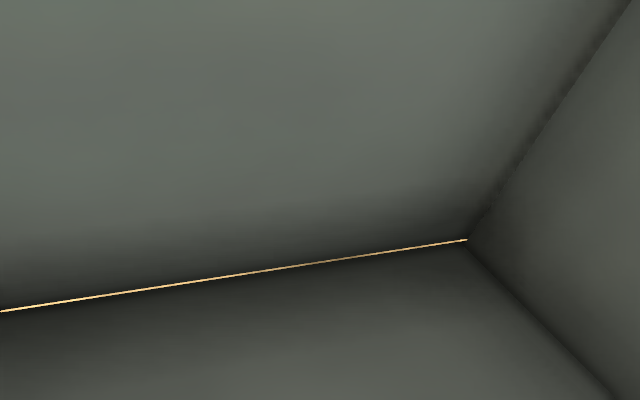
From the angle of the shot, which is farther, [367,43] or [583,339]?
[583,339]

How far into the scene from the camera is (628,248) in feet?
0.42

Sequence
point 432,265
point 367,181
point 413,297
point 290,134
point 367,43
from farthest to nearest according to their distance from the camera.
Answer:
point 432,265 > point 413,297 > point 367,181 > point 290,134 > point 367,43

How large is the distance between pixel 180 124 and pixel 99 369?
9.6cm

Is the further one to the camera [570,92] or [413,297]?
[413,297]

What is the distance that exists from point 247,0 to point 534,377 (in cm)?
14.4

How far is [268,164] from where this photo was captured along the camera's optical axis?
0.15 meters

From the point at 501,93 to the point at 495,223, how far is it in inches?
2.75

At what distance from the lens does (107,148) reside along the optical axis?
127 mm

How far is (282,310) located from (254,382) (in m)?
0.04

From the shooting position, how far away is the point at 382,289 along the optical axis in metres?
0.20

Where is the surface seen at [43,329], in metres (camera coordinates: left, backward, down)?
(0.110, -0.178, 0.051)

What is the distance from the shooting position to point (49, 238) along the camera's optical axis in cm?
15.5

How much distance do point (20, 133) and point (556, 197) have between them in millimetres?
165

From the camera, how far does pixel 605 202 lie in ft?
0.44

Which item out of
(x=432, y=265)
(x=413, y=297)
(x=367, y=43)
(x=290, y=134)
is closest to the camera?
(x=367, y=43)

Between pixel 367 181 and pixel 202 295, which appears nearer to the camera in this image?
pixel 367 181

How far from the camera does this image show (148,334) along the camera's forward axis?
0.17m

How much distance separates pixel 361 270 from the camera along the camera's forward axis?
20.8 centimetres

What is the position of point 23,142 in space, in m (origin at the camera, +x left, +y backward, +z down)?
(0.078, -0.119, -0.015)

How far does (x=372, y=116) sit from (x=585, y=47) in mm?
66

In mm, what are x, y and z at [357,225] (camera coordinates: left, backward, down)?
(-16, -193, 11)

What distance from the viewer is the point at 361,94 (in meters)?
0.13
